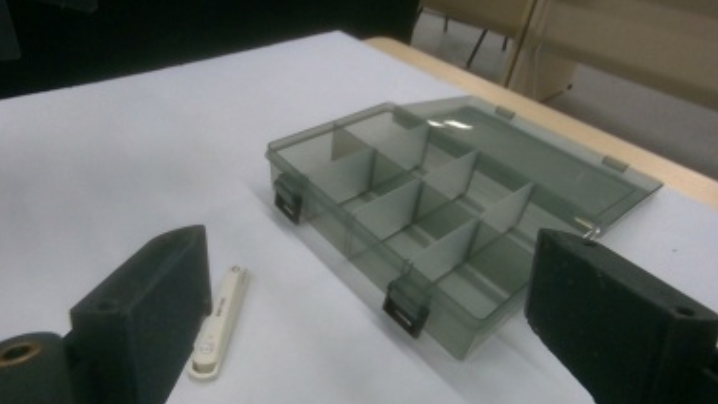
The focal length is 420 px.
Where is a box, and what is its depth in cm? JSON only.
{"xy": [423, 210], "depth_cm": 29.1}
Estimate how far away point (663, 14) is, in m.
1.259
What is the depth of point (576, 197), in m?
0.339
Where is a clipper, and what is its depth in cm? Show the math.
Pixel: (218, 324)
Endpoints: (199, 378), (238, 267)
Size in the image = √((238 - 199)² + (378 - 267)²) = 118 px
True size ≈ 6.9 cm
Depth = focal length × true size / size in the image = 420 × 6.9 / 118 = 24.6 cm
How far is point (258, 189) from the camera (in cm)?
33.3
